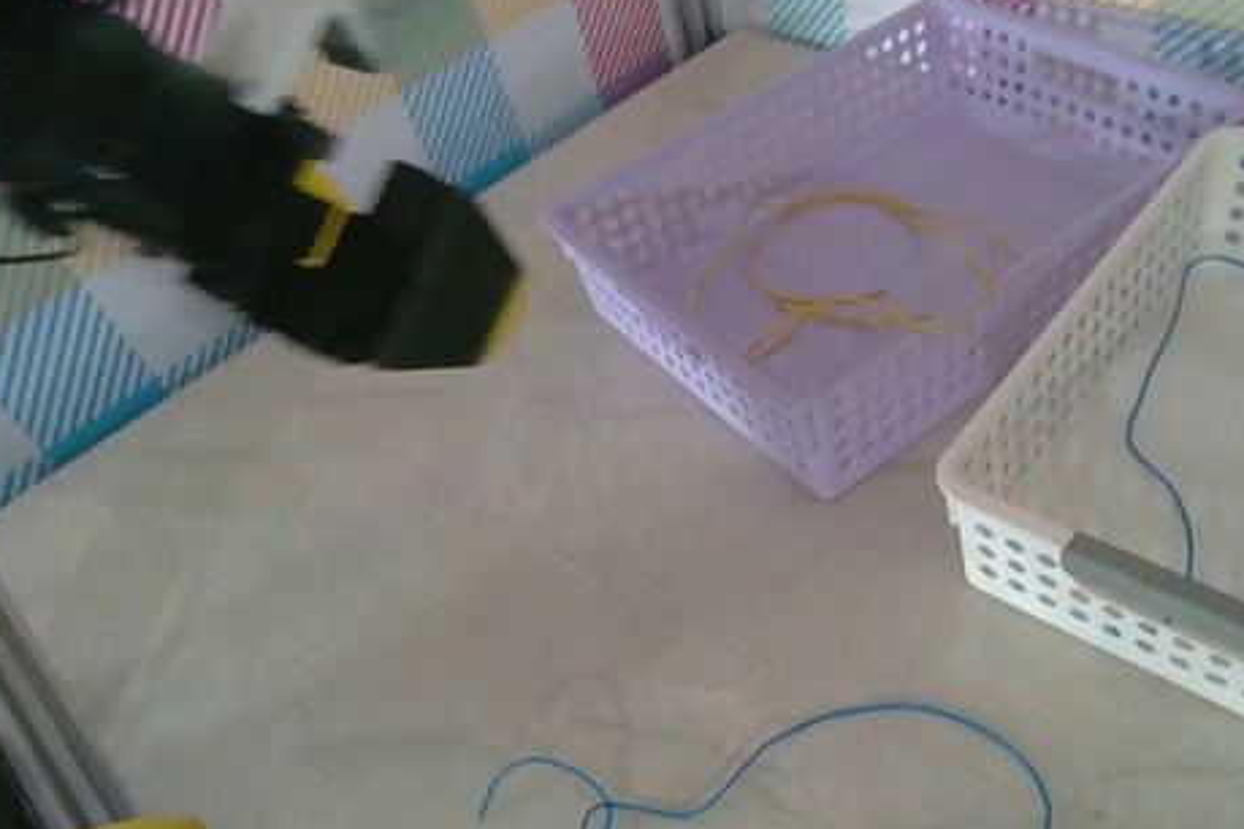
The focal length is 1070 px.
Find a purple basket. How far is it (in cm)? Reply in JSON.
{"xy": [998, 117], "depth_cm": 74.4}
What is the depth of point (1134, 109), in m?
0.648
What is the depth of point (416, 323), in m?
0.318
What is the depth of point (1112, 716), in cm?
44.4
